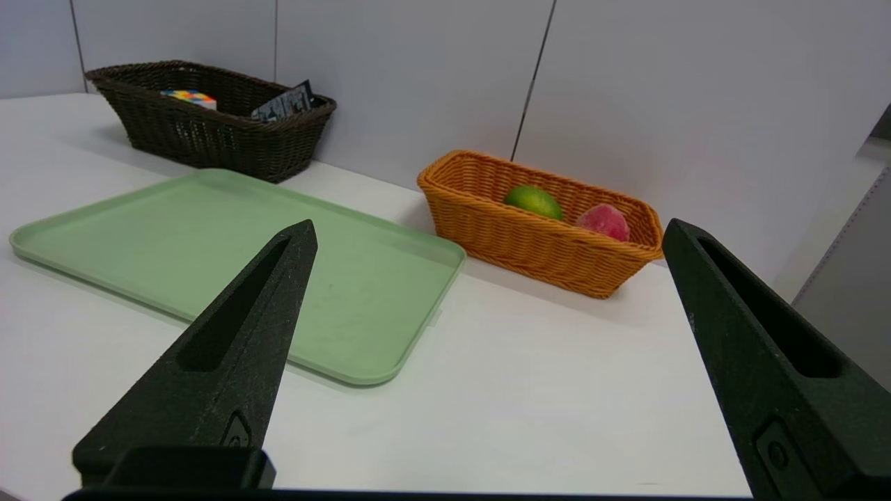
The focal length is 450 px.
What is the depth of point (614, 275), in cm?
50.5
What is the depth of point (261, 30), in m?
0.69
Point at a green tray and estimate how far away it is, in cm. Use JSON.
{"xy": [159, 242], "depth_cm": 45.3}
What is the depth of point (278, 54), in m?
0.70
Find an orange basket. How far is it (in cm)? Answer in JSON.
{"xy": [537, 245], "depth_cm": 51.5}
